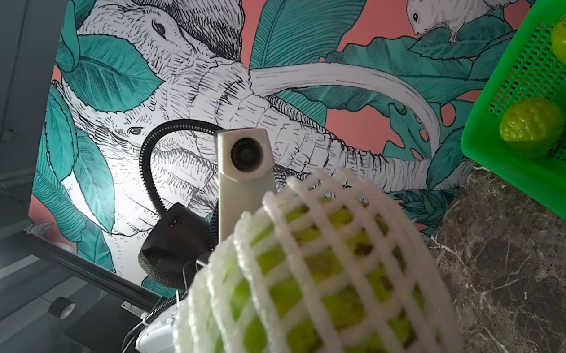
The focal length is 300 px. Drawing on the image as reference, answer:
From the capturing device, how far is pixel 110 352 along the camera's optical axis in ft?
2.616

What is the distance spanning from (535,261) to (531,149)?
13.5 cm

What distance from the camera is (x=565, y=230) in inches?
12.33

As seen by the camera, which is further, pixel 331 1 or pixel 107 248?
pixel 107 248

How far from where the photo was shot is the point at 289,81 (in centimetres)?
66.0

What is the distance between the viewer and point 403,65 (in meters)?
0.610

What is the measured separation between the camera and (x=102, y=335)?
32.42 inches

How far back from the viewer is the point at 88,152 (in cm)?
76.6

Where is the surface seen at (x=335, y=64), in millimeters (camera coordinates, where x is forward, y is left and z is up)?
(635, -116, 223)

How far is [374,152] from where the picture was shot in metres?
0.661

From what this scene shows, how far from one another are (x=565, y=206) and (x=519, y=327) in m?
0.188

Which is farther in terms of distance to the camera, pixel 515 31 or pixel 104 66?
pixel 104 66

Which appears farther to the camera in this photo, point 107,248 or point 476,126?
point 107,248

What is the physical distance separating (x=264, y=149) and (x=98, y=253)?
79.7 cm

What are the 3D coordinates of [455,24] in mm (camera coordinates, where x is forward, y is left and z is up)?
(576, -352, 288)

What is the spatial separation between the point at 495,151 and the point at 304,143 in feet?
1.279

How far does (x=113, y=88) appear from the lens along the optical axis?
718mm

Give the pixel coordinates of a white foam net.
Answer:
(307, 226)
